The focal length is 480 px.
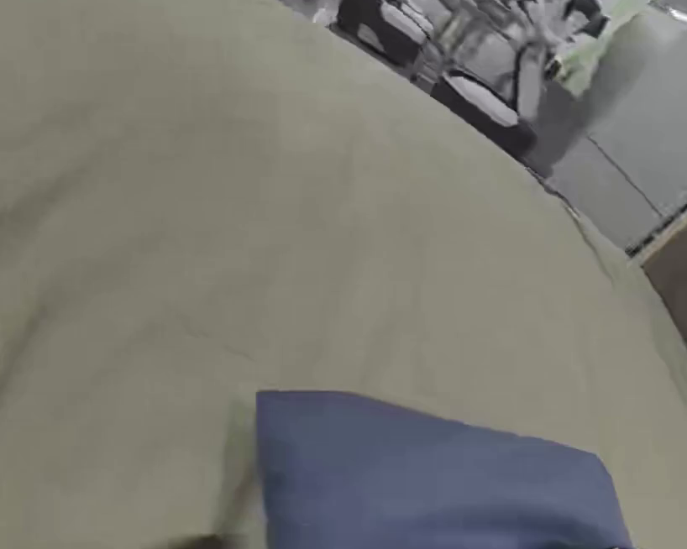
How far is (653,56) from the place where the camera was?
250.2 centimetres

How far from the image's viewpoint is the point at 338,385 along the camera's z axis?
24.6 centimetres

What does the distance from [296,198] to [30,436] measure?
24.9cm

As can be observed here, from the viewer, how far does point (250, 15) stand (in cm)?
64.0

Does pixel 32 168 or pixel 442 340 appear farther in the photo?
pixel 442 340

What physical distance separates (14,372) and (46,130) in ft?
0.545

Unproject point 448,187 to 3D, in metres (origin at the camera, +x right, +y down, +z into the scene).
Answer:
(0.126, -0.108, 0.573)

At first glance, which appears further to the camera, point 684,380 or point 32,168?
point 684,380

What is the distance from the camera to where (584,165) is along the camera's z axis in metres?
2.935

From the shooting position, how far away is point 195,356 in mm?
208

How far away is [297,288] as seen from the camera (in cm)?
28.1

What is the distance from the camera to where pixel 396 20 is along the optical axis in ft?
10.490

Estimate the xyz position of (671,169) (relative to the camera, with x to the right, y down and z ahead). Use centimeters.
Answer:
(225.2, -80.8, 279.1)

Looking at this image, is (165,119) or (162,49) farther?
(162,49)

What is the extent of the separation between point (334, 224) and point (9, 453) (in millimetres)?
267

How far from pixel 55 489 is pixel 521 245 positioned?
586 millimetres

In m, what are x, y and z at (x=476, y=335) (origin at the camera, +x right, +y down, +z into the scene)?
(0.105, 0.047, 0.366)

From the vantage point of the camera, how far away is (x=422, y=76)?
349.0 cm

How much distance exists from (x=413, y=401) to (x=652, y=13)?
12.606 ft

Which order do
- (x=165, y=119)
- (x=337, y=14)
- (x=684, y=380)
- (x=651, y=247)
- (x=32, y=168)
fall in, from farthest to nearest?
(x=337, y=14) > (x=651, y=247) > (x=684, y=380) > (x=165, y=119) > (x=32, y=168)

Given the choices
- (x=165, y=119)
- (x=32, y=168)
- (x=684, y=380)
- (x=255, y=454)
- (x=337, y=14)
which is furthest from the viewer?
(x=337, y=14)

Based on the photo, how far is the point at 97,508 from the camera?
13.8 centimetres

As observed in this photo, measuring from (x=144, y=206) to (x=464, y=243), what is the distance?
1.073ft
